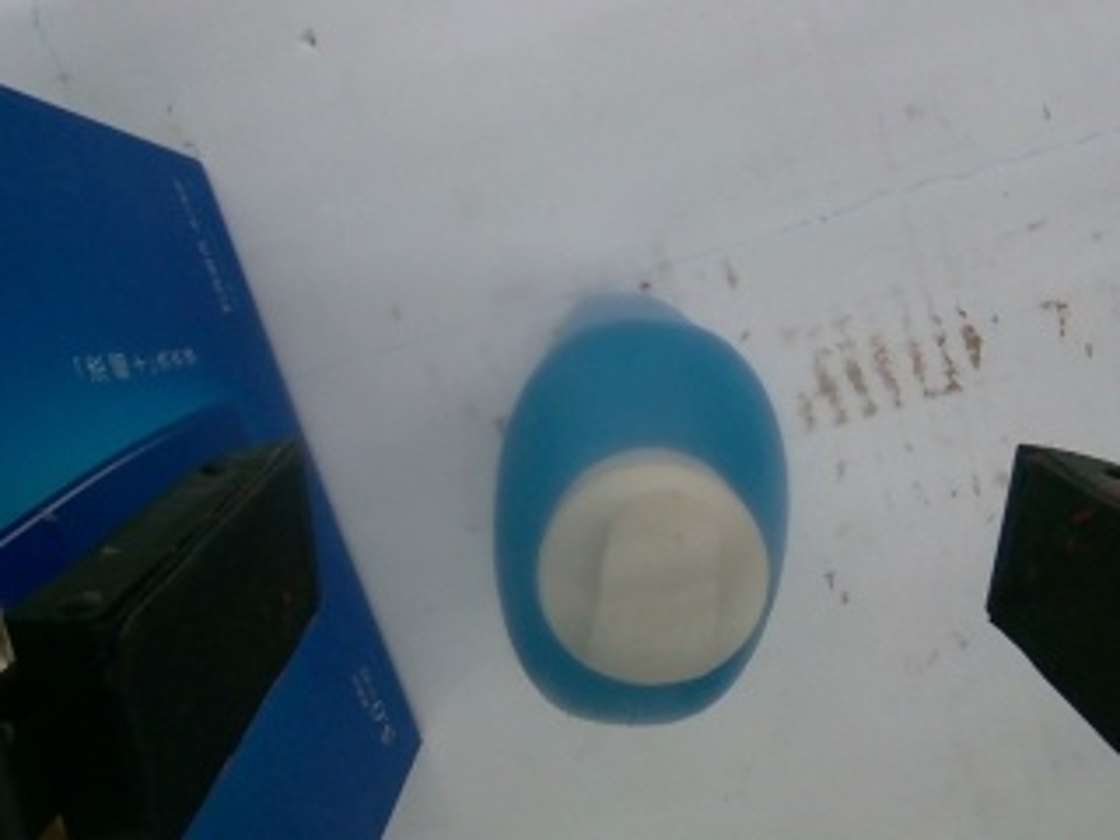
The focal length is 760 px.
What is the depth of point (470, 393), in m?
0.290
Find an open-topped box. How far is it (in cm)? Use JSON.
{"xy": [57, 316], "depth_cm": 17.9}
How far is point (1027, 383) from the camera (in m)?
0.288
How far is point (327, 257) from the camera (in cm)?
28.3
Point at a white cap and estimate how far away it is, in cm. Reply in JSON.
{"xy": [649, 568], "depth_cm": 10.0}
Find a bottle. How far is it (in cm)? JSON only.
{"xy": [638, 404], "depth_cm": 12.1}
